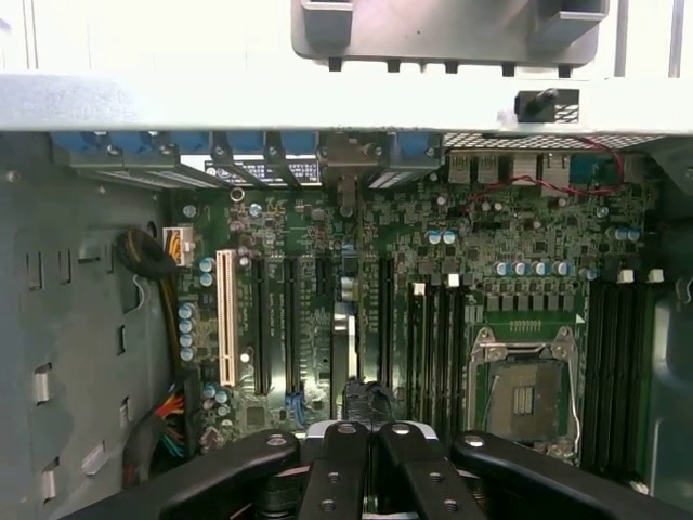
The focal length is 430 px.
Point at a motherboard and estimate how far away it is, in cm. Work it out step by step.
Pixel: (441, 289)
Endpoints: (178, 297), (589, 309)
Size in the image = √((589 - 178)² + (309 - 297)²) = 411 px
Physical size ≈ 27.5 cm
Depth = focal length × physical size / size in the image = 430 × 27.5 / 411 = 28.8 cm
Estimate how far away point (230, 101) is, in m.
0.12
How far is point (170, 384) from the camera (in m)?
0.26
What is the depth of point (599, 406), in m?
0.29
